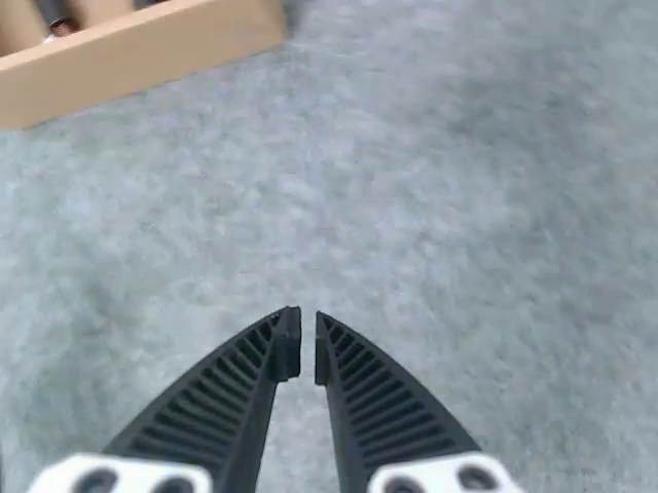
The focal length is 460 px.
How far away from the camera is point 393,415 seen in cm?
9.2

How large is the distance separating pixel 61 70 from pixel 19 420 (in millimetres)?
220

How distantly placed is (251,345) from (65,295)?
23.5 centimetres

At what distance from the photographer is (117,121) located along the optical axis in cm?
28.8

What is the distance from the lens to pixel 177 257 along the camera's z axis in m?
0.285

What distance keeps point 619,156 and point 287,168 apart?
18.9 cm

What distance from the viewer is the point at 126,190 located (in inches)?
11.33

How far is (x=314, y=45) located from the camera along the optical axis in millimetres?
276

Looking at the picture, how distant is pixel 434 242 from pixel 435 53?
10.9 cm

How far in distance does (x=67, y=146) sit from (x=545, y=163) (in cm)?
28.9

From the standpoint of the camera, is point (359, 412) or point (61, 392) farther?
point (61, 392)

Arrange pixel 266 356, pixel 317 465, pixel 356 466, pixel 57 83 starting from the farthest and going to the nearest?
pixel 317 465 → pixel 57 83 → pixel 266 356 → pixel 356 466

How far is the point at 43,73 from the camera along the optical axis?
23.5 cm

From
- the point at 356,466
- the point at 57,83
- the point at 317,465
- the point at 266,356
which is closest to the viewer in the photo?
the point at 356,466

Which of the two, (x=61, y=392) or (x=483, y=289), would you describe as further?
(x=61, y=392)

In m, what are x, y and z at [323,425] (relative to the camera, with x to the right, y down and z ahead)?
(-0.009, 0.108, 0.279)

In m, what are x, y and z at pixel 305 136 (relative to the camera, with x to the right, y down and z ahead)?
(-0.020, -0.066, 0.277)

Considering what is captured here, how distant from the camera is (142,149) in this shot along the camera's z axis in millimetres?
287

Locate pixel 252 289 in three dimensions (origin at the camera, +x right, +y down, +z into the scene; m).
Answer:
(-0.053, 0.026, 0.282)

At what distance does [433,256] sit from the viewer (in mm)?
271

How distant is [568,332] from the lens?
265mm

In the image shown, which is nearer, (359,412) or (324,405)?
(359,412)

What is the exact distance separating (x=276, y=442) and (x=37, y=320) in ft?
0.554
